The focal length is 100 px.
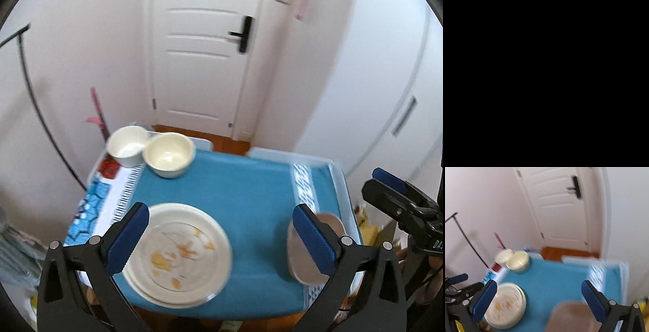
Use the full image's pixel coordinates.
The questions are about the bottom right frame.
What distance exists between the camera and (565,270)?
35.4 centimetres

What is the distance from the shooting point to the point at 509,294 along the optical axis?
30.9 cm

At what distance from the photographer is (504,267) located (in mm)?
444

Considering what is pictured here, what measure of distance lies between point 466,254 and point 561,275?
75.7 centimetres

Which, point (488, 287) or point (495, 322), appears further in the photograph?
point (495, 322)

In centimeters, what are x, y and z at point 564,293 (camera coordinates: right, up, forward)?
(5.5, -13.7, 28.3)

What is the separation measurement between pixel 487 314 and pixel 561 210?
1.162 m

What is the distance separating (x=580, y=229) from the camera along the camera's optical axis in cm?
115.3

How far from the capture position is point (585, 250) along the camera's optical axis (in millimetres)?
1315

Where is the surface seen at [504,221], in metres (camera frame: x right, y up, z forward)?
(-0.432, 0.293, 0.925)

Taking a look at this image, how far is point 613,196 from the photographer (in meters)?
0.278

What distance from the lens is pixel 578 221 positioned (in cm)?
110.5

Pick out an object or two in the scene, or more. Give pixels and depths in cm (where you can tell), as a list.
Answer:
- white cup (503, 256): 46.9 cm
- beige square bowl (570, 323): 19.4 cm
- cream bowl (520, 262)

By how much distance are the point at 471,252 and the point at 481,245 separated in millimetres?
118

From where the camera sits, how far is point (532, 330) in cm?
20.4

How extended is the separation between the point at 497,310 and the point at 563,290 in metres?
0.239

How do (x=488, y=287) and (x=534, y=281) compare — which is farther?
(x=534, y=281)

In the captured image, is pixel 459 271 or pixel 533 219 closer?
pixel 459 271
